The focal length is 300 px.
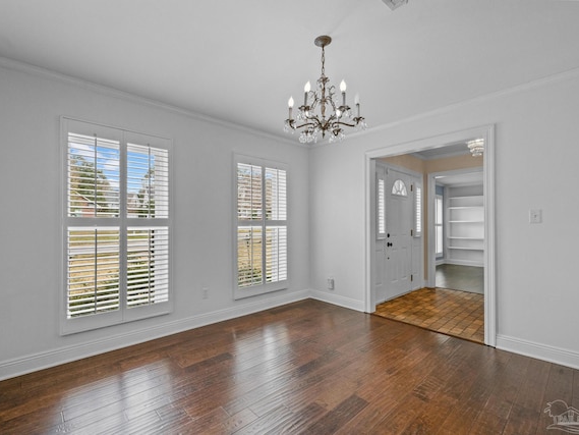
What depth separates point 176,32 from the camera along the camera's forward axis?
2.16m

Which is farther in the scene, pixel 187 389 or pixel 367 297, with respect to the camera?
pixel 367 297

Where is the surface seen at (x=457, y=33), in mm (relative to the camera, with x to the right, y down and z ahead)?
(1222, -1345, 2242)

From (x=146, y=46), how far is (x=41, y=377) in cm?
290

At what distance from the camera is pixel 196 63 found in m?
2.60

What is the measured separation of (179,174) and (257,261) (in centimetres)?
168

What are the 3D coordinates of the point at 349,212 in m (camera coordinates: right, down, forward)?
(0.92, -0.08, 4.67)

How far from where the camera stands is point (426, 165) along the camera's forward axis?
6177 mm

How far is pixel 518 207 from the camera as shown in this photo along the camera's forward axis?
10.3 feet

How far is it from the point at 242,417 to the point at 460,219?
973cm

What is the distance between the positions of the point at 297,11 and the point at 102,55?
1.68 metres

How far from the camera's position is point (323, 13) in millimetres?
2011

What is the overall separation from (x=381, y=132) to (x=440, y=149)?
6.62ft

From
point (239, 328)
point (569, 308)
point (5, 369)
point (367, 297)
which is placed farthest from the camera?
point (367, 297)

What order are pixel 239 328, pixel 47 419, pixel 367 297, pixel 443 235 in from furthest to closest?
pixel 443 235, pixel 367 297, pixel 239 328, pixel 47 419

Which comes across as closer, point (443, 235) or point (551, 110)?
point (551, 110)

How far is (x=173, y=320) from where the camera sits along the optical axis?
3.49m

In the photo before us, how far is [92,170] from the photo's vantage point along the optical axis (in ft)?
9.41

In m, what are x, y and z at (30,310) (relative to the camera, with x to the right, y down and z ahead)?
(-2.30, 0.82, 2.54)

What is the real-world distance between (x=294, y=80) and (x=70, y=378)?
3350 mm

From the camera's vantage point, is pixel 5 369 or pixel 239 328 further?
pixel 239 328

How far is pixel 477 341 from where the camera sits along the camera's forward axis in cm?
339

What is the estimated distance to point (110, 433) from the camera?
6.00 ft
